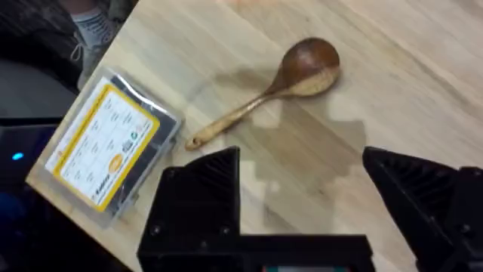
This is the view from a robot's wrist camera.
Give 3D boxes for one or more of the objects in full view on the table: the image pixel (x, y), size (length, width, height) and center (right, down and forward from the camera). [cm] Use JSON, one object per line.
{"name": "wooden spoon", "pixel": [311, 66], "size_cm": [23.9, 7.0, 1.7], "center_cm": [1.9, -5.5, 38.5]}
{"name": "clear plastic case", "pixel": [105, 150], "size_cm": [20.6, 15.0, 3.6], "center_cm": [-19.3, 2.0, 40.6]}

